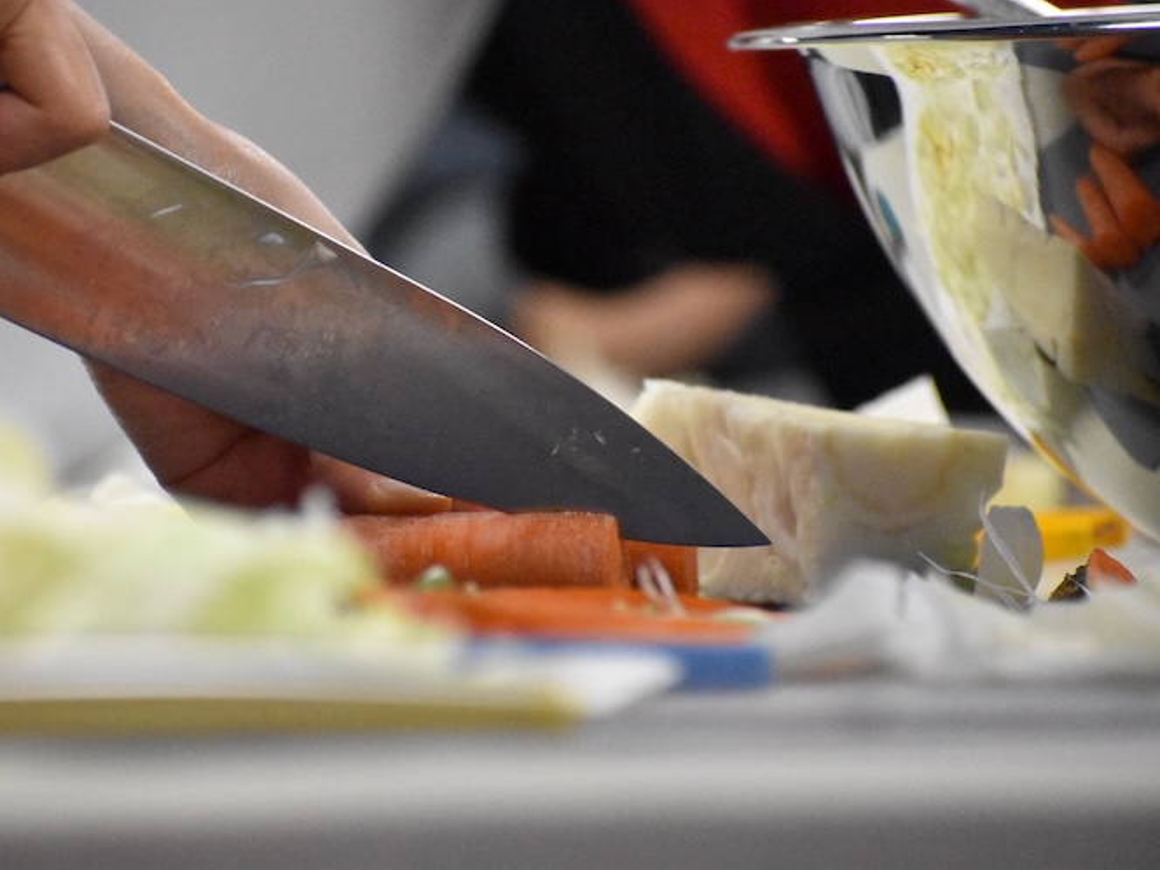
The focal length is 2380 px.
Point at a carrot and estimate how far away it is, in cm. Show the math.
Pixel: (580, 615)
Endpoints: (395, 594), (755, 626)
Size in pixels = sqrt((755 - 395)^2 + (626 - 594)^2) = 361 px
Real size: about 6.4 cm
Depth = focal length * real size / size in pixels = 2380 * 6.4 / 361 = 42.2 cm
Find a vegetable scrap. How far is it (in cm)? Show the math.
Pixel: (1092, 577)
Endpoints: (1049, 596), (1124, 565)
Size in pixels = sqrt((1124 - 1049)^2 + (596 - 565)^2) = 81 px
Real size: about 1.7 cm
Depth = focal length * real size / size in pixels = 2380 * 1.7 / 81 = 50.0 cm
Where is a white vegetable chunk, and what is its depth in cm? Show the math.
Pixel: (825, 486)
Endpoints: (633, 413), (979, 510)
Size in pixels = sqrt((979 - 633)^2 + (510 - 413)^2) = 359 px
Real size: about 8.1 cm
Depth = focal length * real size / size in pixels = 2380 * 8.1 / 359 = 53.7 cm
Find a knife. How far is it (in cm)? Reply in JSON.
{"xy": [287, 334], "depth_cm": 52.8}
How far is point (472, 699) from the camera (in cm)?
35.8
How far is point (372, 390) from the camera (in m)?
0.53
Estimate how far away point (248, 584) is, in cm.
37.6
